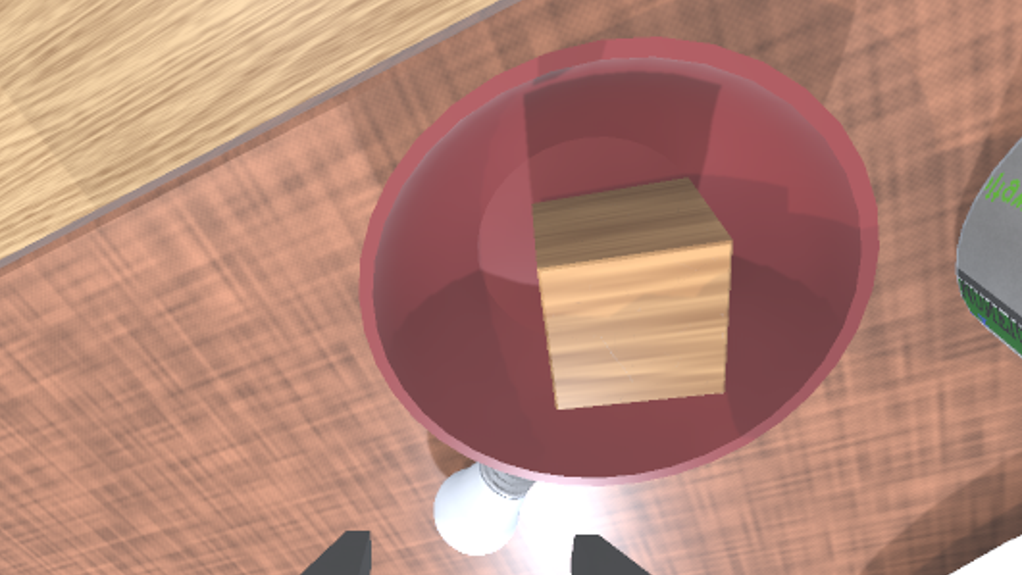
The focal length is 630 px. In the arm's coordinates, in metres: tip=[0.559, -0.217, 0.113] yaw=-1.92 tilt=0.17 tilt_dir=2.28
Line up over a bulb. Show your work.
Bulb: pixel (480, 508)
Where the gripper would land: (483, 341)
Gap right in the picture ~ 0.002 m
Gap up in the picture ~ -0.050 m
Picture right, in the arm's axes = (cos(yaw), sin(yaw)) = (cos(-1.92), sin(-1.92)) = (-0.342, -0.940)
Picture up, in the arm's axes = (-sin(yaw), cos(yaw)) = (0.940, -0.342)
Move = gap right * picture right + gap up * picture up = 0.002 * (-0.342, -0.940) + (-0.050) * (0.940, -0.342) = (-0.048, 0.015) m
New position = tip + move = (0.559, -0.217) + (-0.048, 0.015) = (0.511, -0.202) m
Length of the move = sqrt((-0.048)**2 + 0.015**2) = 0.050 m
Lined up to begin with (within 0.02 m)? 0.050 >= 0.02, so no
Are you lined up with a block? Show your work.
Block: pixel (634, 295)
Where the gripper would land: (483, 341)
Gap right in the picture ~ 0.027 m
Gap up in the picture ~ 0.033 m
Picture right, in the arm's axes = (cos(yaw), sin(yaw)) = (cos(-1.92), sin(-1.92)) = (-0.342, -0.940)
Picture up, in the arm's axes = (-sin(yaw), cos(yaw)) = (0.940, -0.342)
Move = gap right * picture right + gap up * picture up = 0.027 * (-0.342, -0.940) + 0.033 * (0.940, -0.342) = (0.022, -0.037) m
New position = tip + move = (0.559, -0.217) + (0.022, -0.037) = (0.581, -0.254) m
Length of the move = sqrt(0.022**2 + (-0.037)**2) = 0.043 m
Lined up (within 0.02 m)? 0.043 >= 0.02, so no
